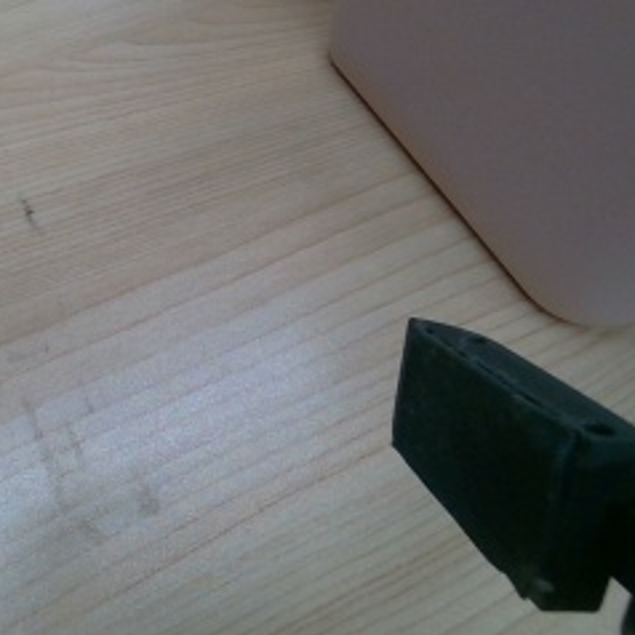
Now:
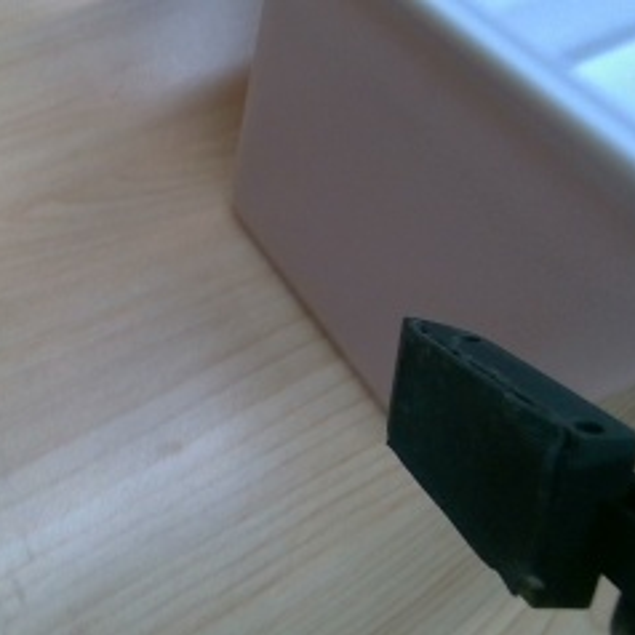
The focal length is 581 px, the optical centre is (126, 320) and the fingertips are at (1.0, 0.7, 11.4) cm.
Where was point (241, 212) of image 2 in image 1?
[338, 59]
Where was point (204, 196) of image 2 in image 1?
[295, 42]
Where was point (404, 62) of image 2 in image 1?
out of view
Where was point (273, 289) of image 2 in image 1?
[375, 141]
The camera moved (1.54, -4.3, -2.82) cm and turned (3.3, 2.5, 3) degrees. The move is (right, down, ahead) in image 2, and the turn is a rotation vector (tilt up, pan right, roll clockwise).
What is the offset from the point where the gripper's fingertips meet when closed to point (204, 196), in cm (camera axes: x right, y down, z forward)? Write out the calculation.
In image 1: (295, 42)
Lens distortion: small
With the camera's turn undone = (295, 42) rotated by (-3.3, -2.5, -3) degrees = (251, 77)
Disparity in y = 77 − 196 = -119 px
Pixels from centre = 77 − 320 = -243 px
Depth = (focal length × move down − pixels from centre × move ahead) ÷ disparity = (581 × (-4.3) − (-243) × (-2.82)) ÷ (-119) = (-2498.3 − 685.26) ÷ (-119) = -3183.56 ÷ (-119) = 26.8 cm
Right of the camera = (x − centre x) × depth ÷ focal length = (204 − 126) × 26.8 ÷ 581 = 3.6 cm
Down from the camera = (y − centre y) × depth ÷ focal length = (196 − 320) × 26.8 ÷ 581 = -5.7 cm
Offset = (right, down, depth) − fingertips = (3.6, -5.7, 26.8) − (1.0, 0.7, 11.4) = (2.6, -6.4, 15.4) cm
Would the fingertips close on that exact spot? no
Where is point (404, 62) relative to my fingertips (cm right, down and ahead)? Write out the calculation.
In image 1: out of view, so can't triangulate
Depth by eye ≈ 13.7 cm
Right of the camera = (x − centre x) × depth ÷ focal length = (404 − 126) × 13.7 ÷ 581 = 6.6 cm
Down from the camera = (y − centre y) × depth ÷ focal length = (62 − 320) × 13.7 ÷ 581 = -6.1 cm
Offset = (right, down, depth) − fingertips = (6.6, -6.1, 13.7) − (1.0, 0.7, 11.4) = (5.6, -6.8, 2.3) cm
Would the fingertips close on that exact spot? no
